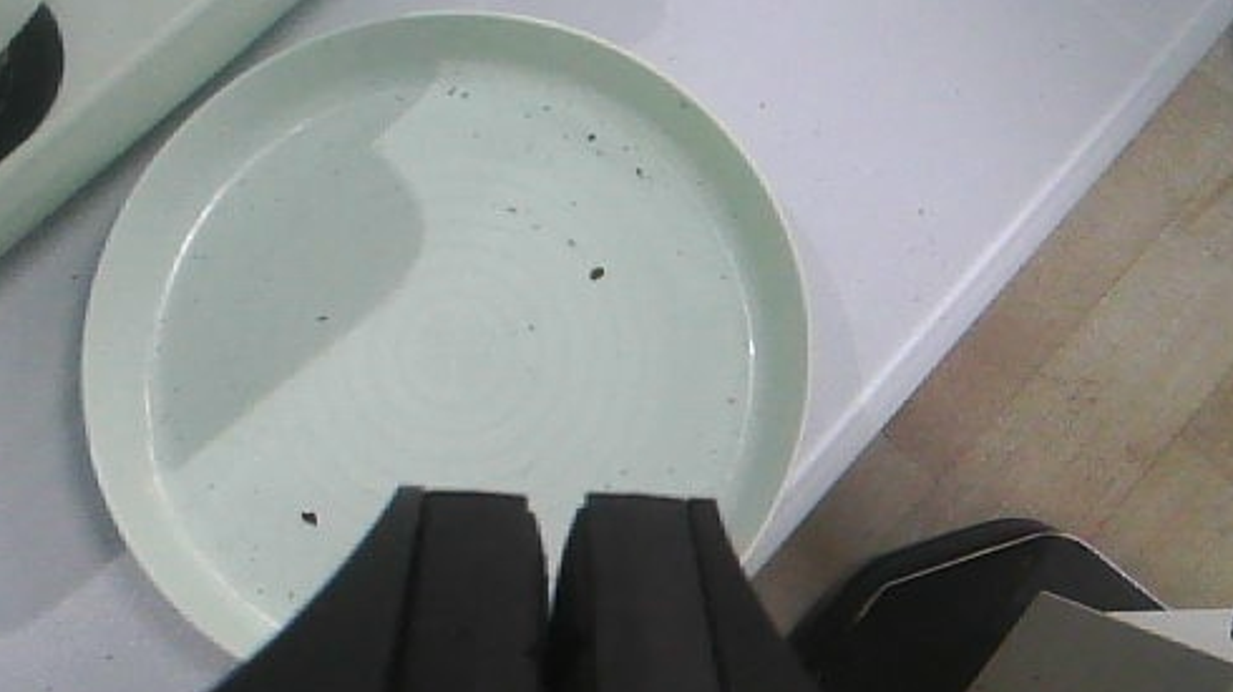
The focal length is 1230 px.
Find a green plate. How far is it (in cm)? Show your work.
Position in the image: (451, 252)
Endpoints: (83, 384), (788, 242)
Span in pixels = sqrt((788 - 83)**2 + (384 - 242)**2) = 719 px
Actual span ~ 18.3 cm
Distance from the camera = focal length * actual span / span in pixels = 1230 * 18.3 / 719 = 31.3 cm
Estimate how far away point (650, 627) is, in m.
0.09
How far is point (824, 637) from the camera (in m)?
1.02
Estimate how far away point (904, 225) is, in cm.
34.4
